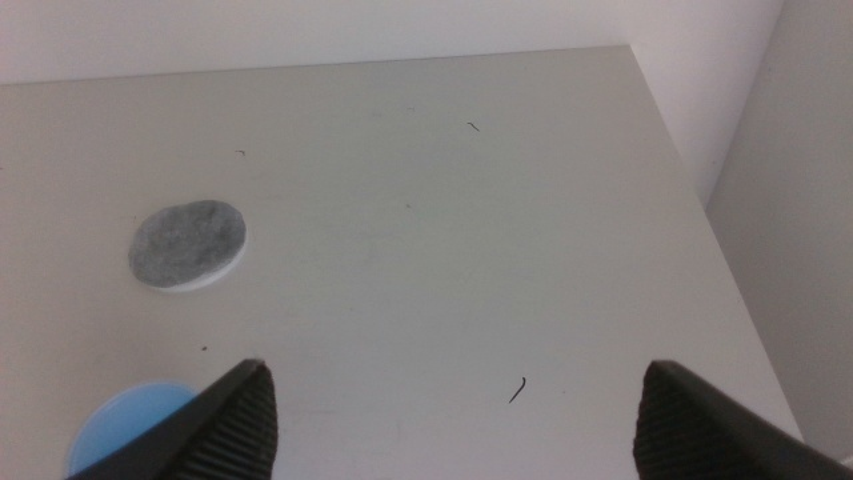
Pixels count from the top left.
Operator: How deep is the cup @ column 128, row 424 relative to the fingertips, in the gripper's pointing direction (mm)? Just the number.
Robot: 145
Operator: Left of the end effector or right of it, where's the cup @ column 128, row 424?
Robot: left
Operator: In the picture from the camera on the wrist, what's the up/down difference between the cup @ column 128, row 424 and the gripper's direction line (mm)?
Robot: down 114
